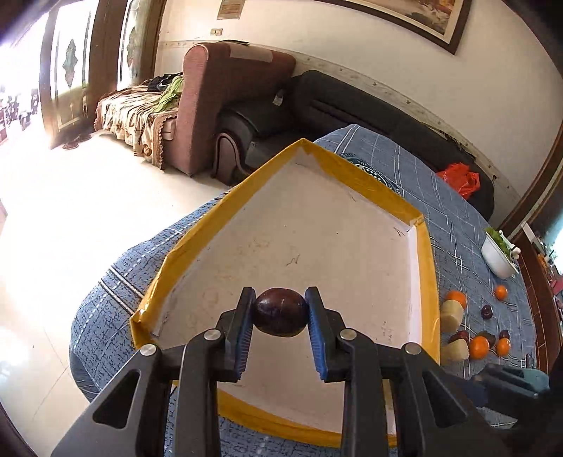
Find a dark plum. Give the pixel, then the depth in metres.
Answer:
(280, 312), 0.099 metres

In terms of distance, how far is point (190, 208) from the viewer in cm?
122.1

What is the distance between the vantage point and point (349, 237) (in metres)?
0.250

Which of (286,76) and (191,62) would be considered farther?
(286,76)

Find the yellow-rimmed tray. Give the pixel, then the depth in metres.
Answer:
(426, 267), 0.223 metres

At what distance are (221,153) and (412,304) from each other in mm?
1360

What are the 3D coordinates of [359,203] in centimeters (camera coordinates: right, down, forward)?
(11.7, -4.9, 30.7)

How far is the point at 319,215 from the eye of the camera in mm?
256

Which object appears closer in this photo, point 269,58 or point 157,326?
point 157,326

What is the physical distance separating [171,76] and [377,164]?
2.236 metres

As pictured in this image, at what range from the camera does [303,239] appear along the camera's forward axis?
0.730 feet

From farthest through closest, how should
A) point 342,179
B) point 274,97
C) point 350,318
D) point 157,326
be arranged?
point 274,97 > point 342,179 > point 350,318 > point 157,326

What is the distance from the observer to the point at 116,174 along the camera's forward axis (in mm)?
1222

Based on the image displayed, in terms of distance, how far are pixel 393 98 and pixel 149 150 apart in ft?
6.226

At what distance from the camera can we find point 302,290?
0.184 metres

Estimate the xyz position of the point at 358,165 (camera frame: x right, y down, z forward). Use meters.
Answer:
(0.156, -0.143, 0.403)

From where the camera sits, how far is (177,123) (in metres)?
1.106

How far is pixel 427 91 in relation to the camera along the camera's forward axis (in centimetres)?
107.5

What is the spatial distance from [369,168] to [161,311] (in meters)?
0.436
